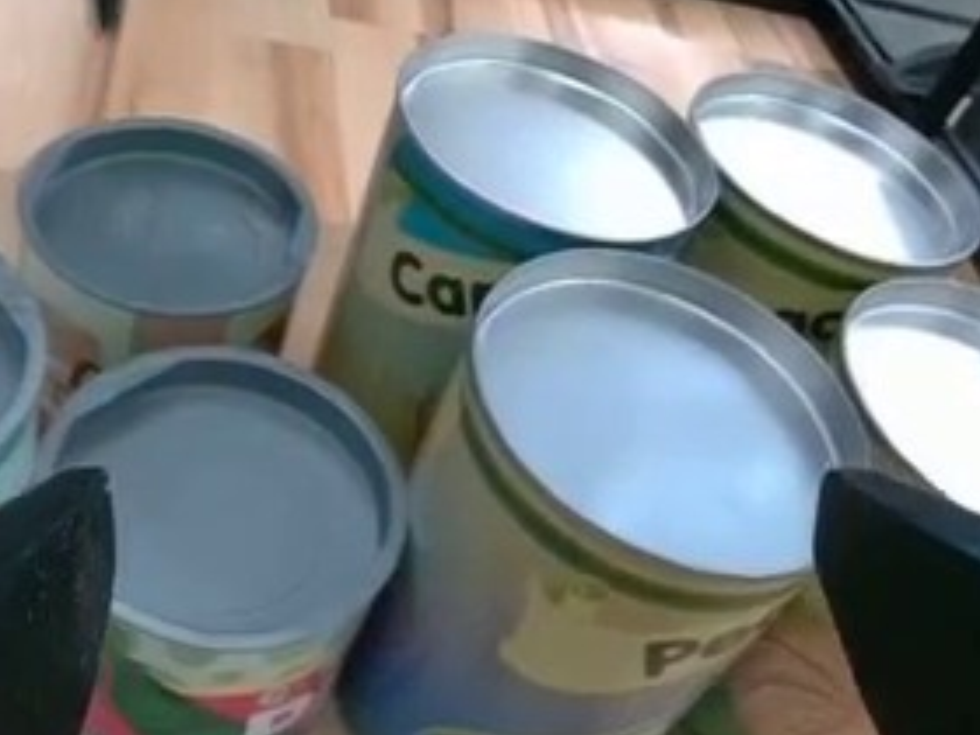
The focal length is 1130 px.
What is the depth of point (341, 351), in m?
0.261
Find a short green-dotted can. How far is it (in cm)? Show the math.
Pixel: (848, 215)
Opposite edges: (694, 126), (920, 273)
Size in the image = sqrt((920 - 694)^2 + (273 - 126)^2) = 270 px
Physical size: about 5.6 cm
Depth = focal length * physical size / size in the image = 1130 * 5.6 / 270 = 23.4 cm
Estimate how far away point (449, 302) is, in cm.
22.7
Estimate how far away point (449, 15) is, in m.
0.550
